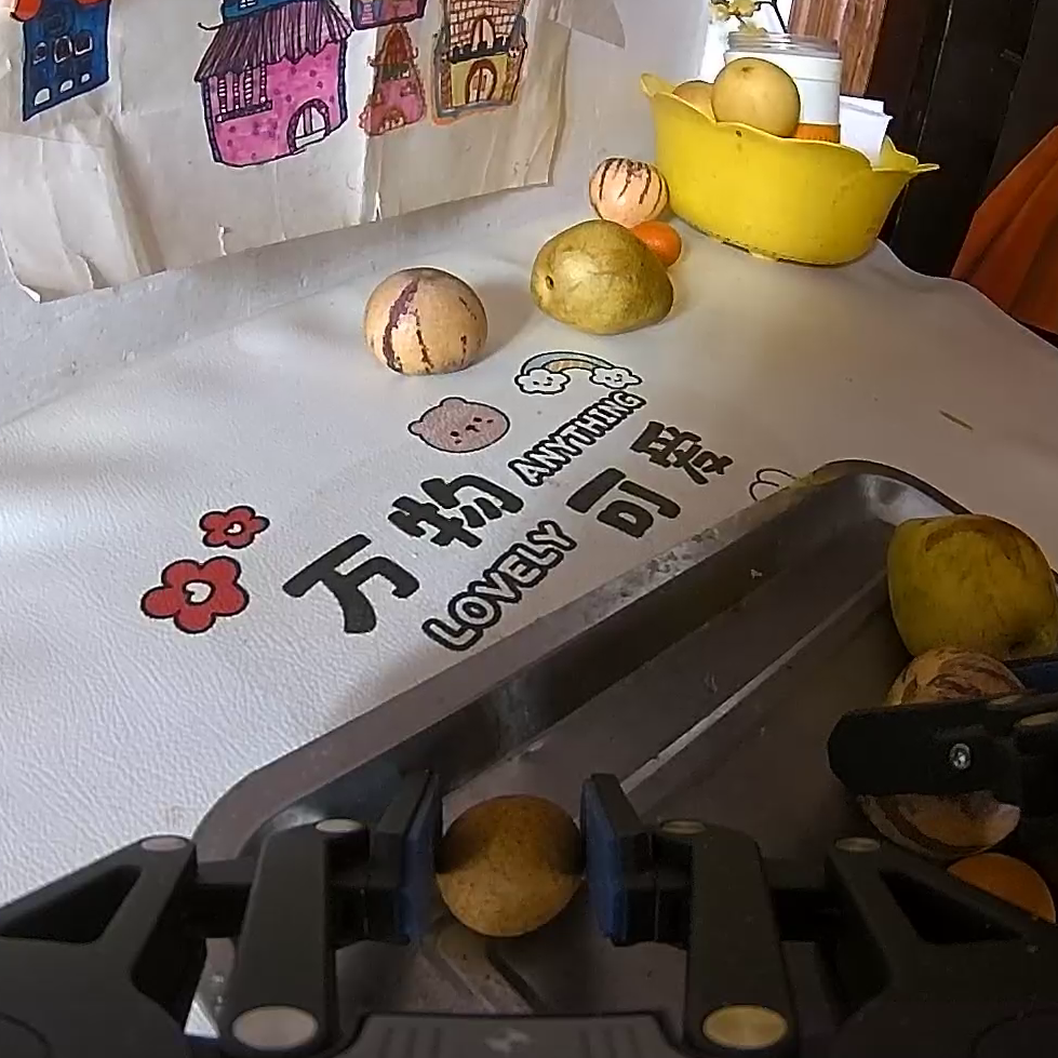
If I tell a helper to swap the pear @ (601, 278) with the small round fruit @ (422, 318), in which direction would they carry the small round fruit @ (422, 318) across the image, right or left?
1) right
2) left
1) right
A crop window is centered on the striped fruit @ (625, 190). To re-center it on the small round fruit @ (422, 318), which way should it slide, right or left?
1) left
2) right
1) left
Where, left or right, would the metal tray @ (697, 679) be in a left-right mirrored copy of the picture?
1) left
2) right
1) left
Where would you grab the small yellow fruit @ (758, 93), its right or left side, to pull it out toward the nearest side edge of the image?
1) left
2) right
2) right
